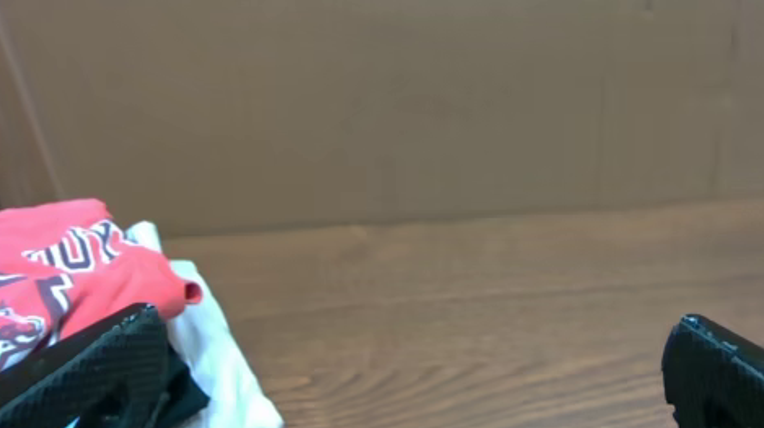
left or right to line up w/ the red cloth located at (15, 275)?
Left.
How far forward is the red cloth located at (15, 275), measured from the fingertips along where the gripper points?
~0.170 m.
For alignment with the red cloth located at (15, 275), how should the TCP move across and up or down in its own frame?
0.236 m to the left, then 0.130 m down.
